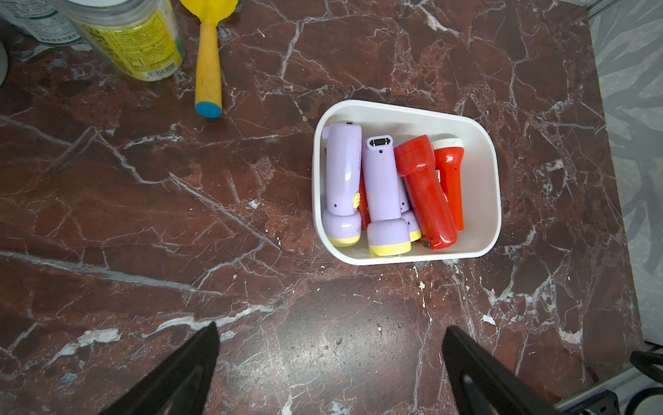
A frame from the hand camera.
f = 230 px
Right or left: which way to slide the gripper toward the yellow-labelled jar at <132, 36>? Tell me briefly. Left, no doubt.
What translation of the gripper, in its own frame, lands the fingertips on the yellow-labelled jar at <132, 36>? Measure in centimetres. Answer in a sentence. Go 16.9 cm to the left, 12.0 cm up and 17.6 cm forward.
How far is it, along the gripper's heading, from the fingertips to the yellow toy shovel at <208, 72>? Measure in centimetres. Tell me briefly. 21.3 cm.
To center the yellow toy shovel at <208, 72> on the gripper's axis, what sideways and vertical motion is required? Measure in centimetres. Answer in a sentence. Aligning the claw with the yellow toy shovel at <208, 72> in the gripper frame takes 12.8 cm to the left and 9.5 cm up.
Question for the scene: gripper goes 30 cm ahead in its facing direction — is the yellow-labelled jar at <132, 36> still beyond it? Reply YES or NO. NO
